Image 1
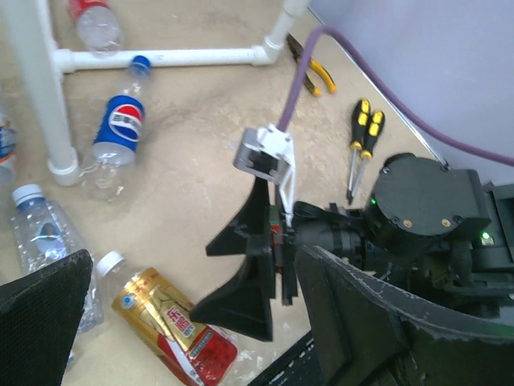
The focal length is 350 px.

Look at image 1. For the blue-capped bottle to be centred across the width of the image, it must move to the right.
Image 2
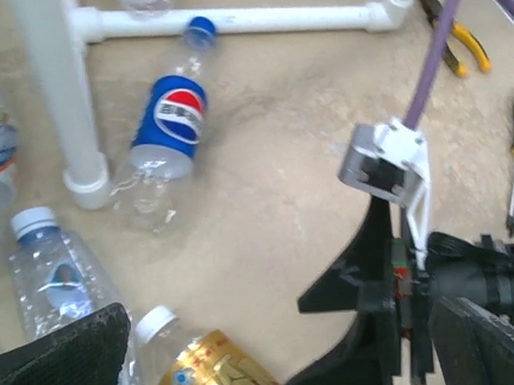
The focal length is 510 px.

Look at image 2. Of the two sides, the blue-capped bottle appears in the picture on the left.
